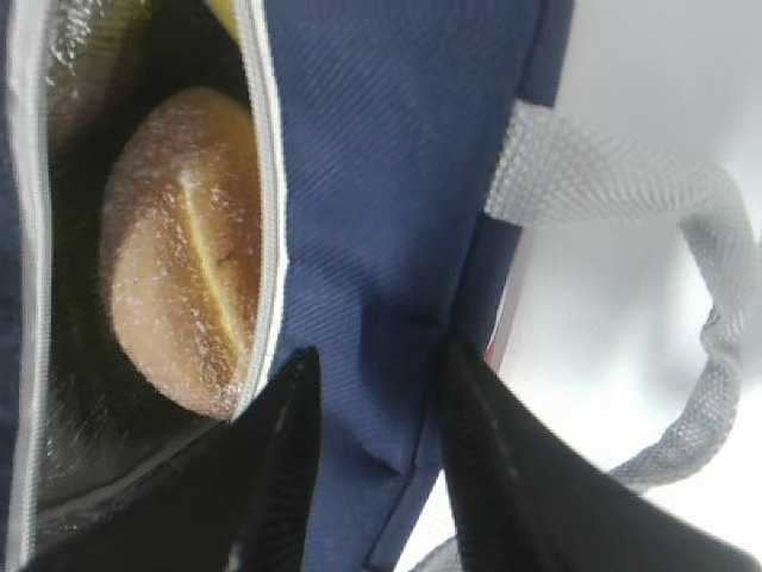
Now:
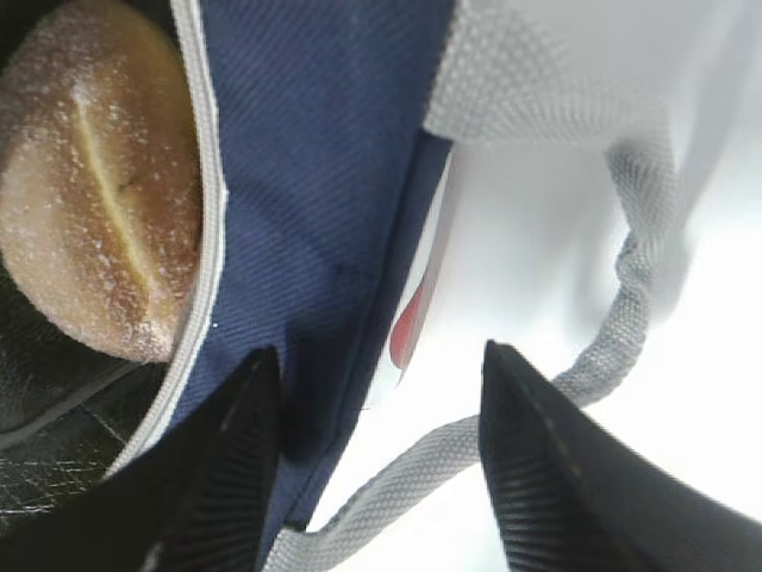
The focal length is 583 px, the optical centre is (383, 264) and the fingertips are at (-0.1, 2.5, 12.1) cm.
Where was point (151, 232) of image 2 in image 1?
[244, 302]
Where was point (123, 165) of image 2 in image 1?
[222, 241]
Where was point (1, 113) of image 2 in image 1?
[117, 195]
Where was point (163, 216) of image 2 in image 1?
[255, 287]
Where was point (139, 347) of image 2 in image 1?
[226, 407]
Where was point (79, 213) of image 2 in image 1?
[180, 284]
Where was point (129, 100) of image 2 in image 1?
[229, 183]
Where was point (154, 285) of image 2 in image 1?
[243, 350]
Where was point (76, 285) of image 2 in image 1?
[175, 349]
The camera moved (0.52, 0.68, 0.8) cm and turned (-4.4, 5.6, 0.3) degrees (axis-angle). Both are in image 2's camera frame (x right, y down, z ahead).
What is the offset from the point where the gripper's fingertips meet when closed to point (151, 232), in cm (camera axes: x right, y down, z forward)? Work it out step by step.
In image 1: (244, 302)
Lens distortion: small, but the shift is too small to rely on once the turn is undone
Depth ~ 15.8 cm
Right of the camera = (x - centre x) * depth / focal length = (151 - 383) * 15.8 / 583 = -6.3 cm
Down from the camera = (y - centre y) * depth / focal length = (232 - 264) * 15.8 / 583 = -0.9 cm
Offset = (right, down, depth) - fingertips = (-6.3, -0.9, 15.8) - (-0.1, 2.5, 12.1) = (-6.2, -3.4, 3.7) cm
Would closing now pinch that exact spot? no
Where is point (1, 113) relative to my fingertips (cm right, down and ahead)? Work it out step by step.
In image 1: (117, 195)
Lens distortion: small
Without the rotation = (117, 195) rotated by (4.4, -5.6, -0.3) degrees = (40, 146)
Shift in x = 40 - 1 = 39 px
Pixels from centre = 40 - 383 = -343 px
Depth = (focal length * move right - pixels from centre * move ahead) / shift = (583 * 0.52 - (-343) * 0.8) / 39 = (303.16 - (-274.4)) / 39 = 577.56 / 39 = 14.8 cm
Right of the camera = (x - centre x) * depth / focal length = (1 - 383) * 14.8 / 583 = -9.7 cm
Down from the camera = (y - centre y) * depth / focal length = (113 - 264) * 14.8 / 583 = -3.8 cm
Offset = (right, down, depth) - fingertips = (-9.7, -3.8, 14.8) - (-0.1, 2.5, 12.1) = (-9.6, -6.3, 2.7) cm
Would closing now pinch that exact spot? no
